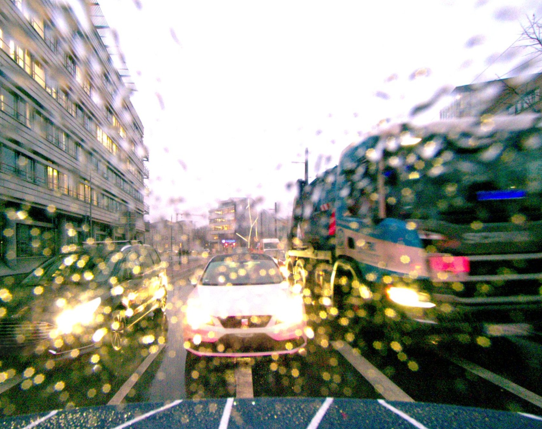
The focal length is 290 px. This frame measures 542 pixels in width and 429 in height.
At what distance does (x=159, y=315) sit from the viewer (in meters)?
6.50

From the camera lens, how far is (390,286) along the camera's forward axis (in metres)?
3.78

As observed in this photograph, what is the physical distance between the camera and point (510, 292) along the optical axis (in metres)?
3.77

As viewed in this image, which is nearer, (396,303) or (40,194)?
(396,303)

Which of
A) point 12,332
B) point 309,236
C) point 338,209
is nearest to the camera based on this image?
point 12,332

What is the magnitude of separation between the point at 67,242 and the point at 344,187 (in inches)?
944

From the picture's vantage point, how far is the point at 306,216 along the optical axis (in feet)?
27.6

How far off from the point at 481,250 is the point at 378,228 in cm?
113

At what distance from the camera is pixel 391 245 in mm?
3867

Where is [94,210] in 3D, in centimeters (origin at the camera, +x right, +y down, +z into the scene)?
(-1655, -46, 2574)

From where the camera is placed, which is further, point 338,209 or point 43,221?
point 43,221

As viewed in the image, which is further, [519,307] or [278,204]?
[278,204]

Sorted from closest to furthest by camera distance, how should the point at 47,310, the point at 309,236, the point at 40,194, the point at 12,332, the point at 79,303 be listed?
the point at 12,332
the point at 47,310
the point at 79,303
the point at 309,236
the point at 40,194

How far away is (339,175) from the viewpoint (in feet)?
17.6

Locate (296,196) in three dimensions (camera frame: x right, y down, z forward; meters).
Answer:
(0.65, -0.46, 8.68)

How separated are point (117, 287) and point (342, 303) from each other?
151 inches

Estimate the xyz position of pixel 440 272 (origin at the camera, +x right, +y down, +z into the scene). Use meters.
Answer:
(1.97, 0.71, 3.73)

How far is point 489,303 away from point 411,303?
820 mm

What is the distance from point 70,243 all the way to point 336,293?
1004 inches

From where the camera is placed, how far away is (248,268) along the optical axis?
17.6 ft

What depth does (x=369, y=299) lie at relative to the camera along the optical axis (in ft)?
13.6

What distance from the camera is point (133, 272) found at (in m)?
5.47

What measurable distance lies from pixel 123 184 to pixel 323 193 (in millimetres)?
34070
